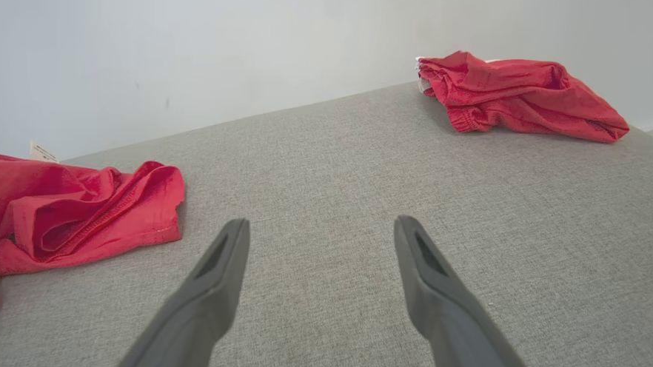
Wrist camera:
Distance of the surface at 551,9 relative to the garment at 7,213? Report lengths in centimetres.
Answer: ~79 centimetres.
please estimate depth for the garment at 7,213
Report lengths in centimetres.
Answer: ~26 centimetres.
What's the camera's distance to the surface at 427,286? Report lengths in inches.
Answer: ~3 inches.
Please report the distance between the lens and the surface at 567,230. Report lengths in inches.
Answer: ~9 inches.
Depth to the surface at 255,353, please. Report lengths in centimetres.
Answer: ~18 centimetres.
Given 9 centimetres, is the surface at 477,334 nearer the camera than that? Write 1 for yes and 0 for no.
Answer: 1
